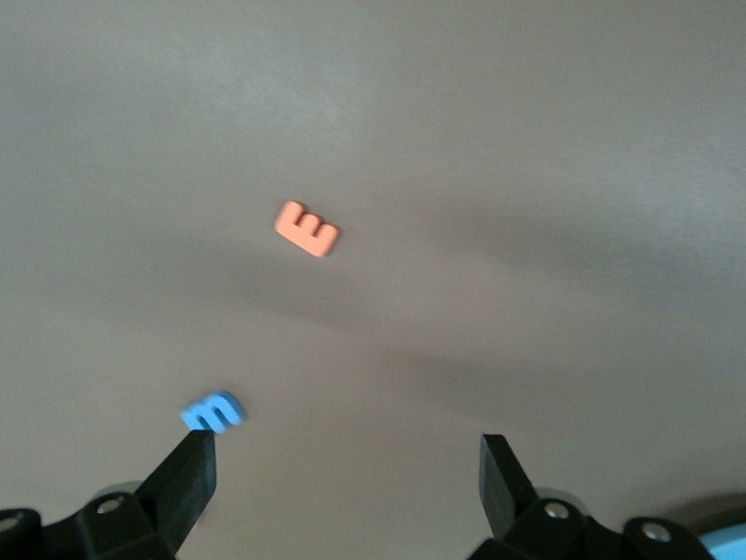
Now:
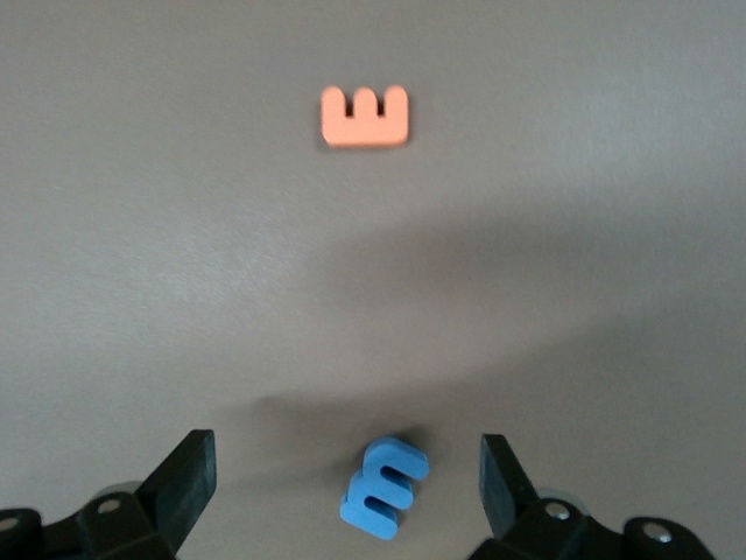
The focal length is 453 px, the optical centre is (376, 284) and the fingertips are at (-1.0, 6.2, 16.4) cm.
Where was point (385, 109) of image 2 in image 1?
[318, 233]
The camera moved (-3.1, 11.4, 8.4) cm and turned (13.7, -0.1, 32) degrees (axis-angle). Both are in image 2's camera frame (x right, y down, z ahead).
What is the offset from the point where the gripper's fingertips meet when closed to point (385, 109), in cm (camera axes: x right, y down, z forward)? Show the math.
Same point in image 1: (318, 233)
Lens distortion: small
Corrected for the turn = (318, 233) rotated by (-13.7, 0.1, -32) degrees = (330, 375)
Parallax in y = 375 - 109 = 266 px
Pixels from centre = 375 - 284 = 91 px
Depth = (focal length * move down - pixels from centre * move ahead) / parallax = (453 * 11.4 - 91 * 8.4) / 266 = (5164.2 - 764.4) / 266 = 4399.8 / 266 = 16.5 cm
Right of the camera = (x - centre x) * depth / focal length = (385 - 376) * 16.5 / 453 = 0.3 cm
Down from the camera = (y - centre y) * depth / focal length = (109 - 284) * 16.5 / 453 = -6.4 cm
Offset = (right, down, depth) - fingertips = (0.3, -6.4, 16.5) - (-1.0, 6.2, 16.4) = (1.3, -12.6, 0.1) cm
Is that point where the fingertips would close? no
